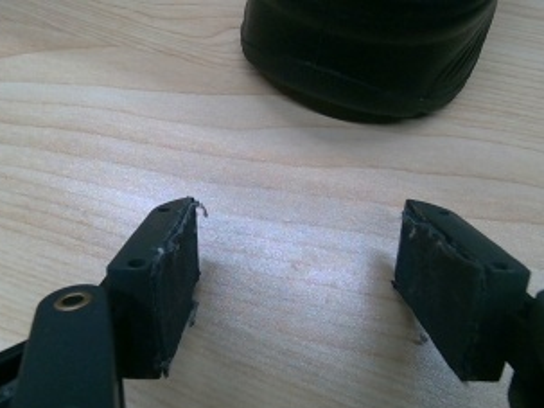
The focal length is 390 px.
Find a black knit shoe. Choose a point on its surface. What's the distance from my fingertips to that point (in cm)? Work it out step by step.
Where the fingertips would meet: pixel (297, 238), depth ≈ 11.2 cm
Black knit shoe: pixel (372, 58), depth ≈ 11.6 cm
Ahead = object depth - fingertip depth = 11.6 - 11.2 = 0.4 cm
Right of the fingertips ≈ 2.3 cm
Down from the fingertips ≈ -5.3 cm
Straight-line distance = sqrt(ahead^2 + right^2 + down^2) = sqrt(0.4^2 + 2.3^2 + (-5.3)^2) = 5.8 cm
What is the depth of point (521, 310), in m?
0.07
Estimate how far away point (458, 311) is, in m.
0.07
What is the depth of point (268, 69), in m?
0.14
